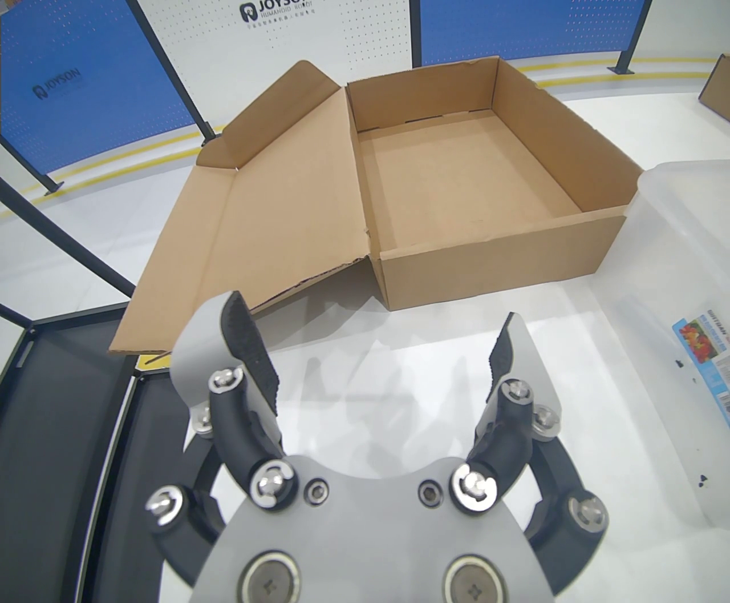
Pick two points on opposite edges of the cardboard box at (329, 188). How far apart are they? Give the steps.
Actual span ≈ 47.0 cm
Opposite edges: (169, 217), (605, 139)
Apparent span = √((605 - 169)² + (217 - 139)²) = 443 px
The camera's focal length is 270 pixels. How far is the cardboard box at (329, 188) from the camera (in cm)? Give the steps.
Distance from the camera = focal length × actual span / apparent span = 270 × 47.0 / 443 = 28.6 cm
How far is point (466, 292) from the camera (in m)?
0.22
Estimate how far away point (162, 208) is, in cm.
113.7
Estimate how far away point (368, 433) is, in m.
0.19
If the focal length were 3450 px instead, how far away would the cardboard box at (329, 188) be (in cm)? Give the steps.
Distance from the camera = focal length × actual span / apparent span = 3450 × 47.0 / 443 = 366.0 cm
